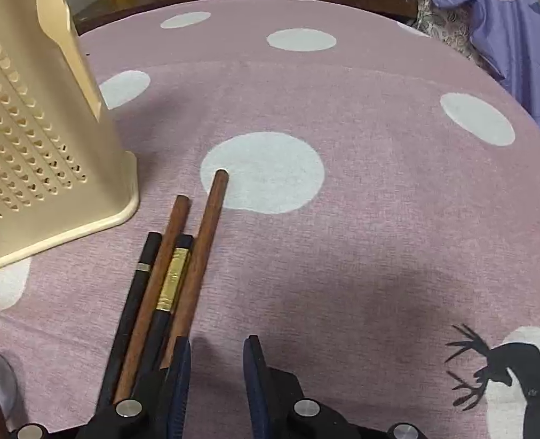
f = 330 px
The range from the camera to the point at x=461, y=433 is 9.7 centimetres.
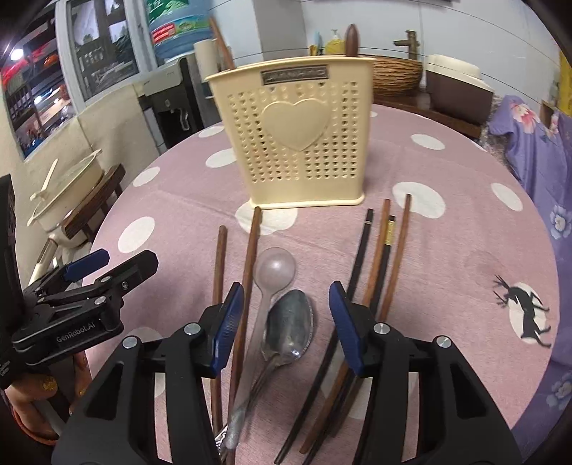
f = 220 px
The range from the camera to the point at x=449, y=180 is 24.8 centimetres.
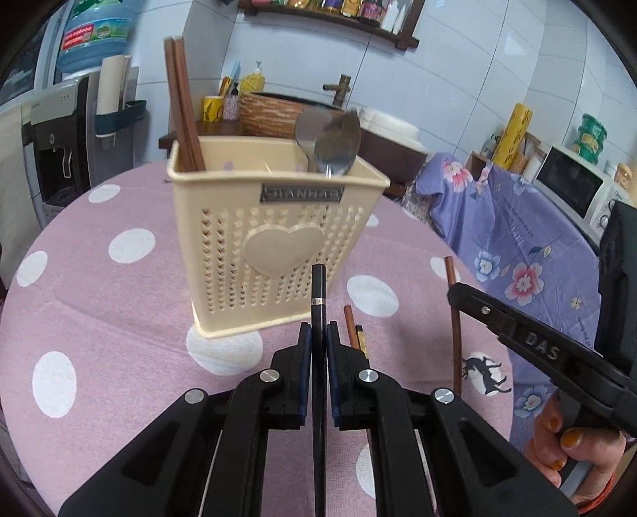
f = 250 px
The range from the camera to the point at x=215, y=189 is 10.9 centimetres.
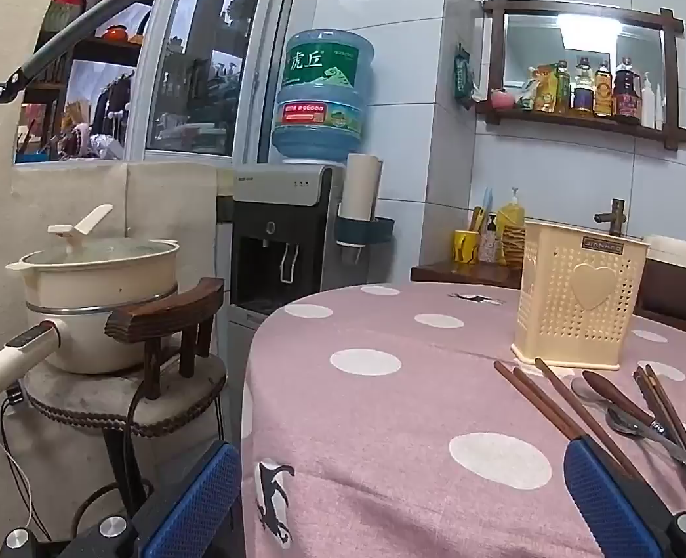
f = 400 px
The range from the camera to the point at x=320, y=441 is 24.9 centimetres.
